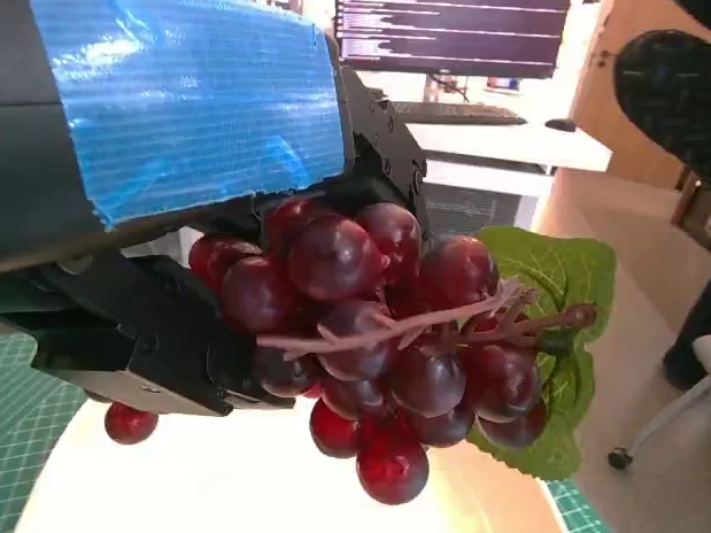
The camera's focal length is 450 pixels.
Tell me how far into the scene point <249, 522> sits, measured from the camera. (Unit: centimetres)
Around 23.9 centimetres.

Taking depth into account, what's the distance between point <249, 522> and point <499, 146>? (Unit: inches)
Around 41.0 inches.

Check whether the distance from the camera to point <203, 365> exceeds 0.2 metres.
No.

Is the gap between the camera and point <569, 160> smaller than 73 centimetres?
No.

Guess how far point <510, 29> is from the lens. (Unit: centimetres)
Around 118.4 centimetres.

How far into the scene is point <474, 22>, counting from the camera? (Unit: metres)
Around 1.175 metres.

